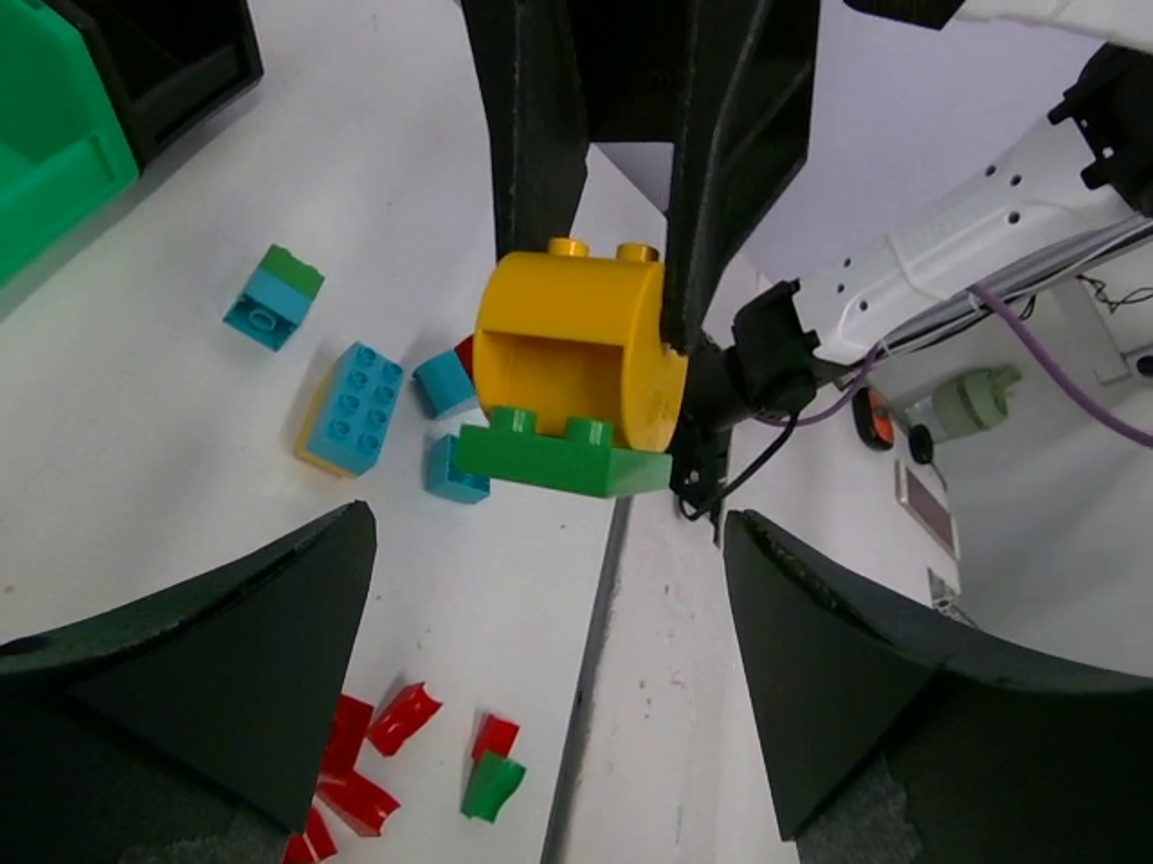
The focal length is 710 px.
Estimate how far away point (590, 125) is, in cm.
19.8
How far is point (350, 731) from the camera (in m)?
0.29
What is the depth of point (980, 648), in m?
0.08
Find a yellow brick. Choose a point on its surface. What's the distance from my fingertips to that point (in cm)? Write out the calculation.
Where the fingertips would meet: at (546, 520), depth ≈ 14.9 cm
Yellow brick: at (573, 357), depth ≈ 13.6 cm
Ahead = object depth − fingertip depth = 13.6 − 14.9 = -1.3 cm
Right of the fingertips ≈ 0.6 cm
Down from the fingertips ≈ -3.3 cm
Straight-line distance = √(ahead² + right² + down²) = √((-1.3)² + 0.6² + (-3.3)²) = 3.6 cm
